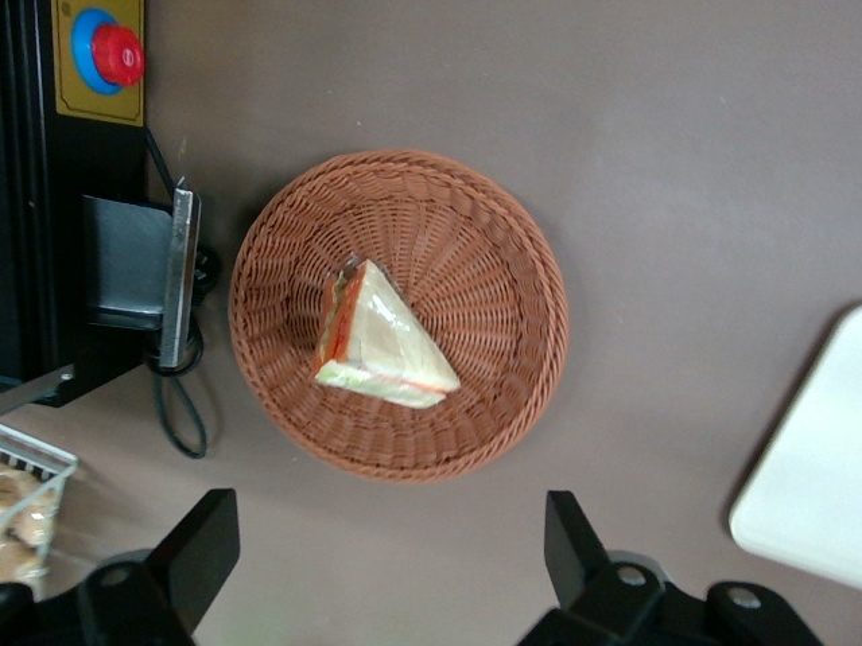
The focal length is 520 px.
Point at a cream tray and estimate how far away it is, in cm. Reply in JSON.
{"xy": [814, 485], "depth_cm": 49.7}
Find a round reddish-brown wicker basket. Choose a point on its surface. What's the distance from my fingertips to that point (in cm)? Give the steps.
Where the fingertips would meet: pixel (396, 497), depth ≈ 16.3 cm
Round reddish-brown wicker basket: pixel (500, 268), depth ≈ 46.1 cm
Forward = object depth − fingertip depth = 46.1 − 16.3 = 29.8 cm
Right of the fingertips ≈ 7.0 cm
Down from the fingertips ≈ -10.7 cm
Total distance = √(forward² + right² + down²) = √(29.8² + 7.0² + (-10.7)²) = 32.4 cm
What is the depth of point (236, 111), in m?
0.459
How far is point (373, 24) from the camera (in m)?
0.429
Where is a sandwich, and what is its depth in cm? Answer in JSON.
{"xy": [384, 343], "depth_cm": 40.4}
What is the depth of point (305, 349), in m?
0.503
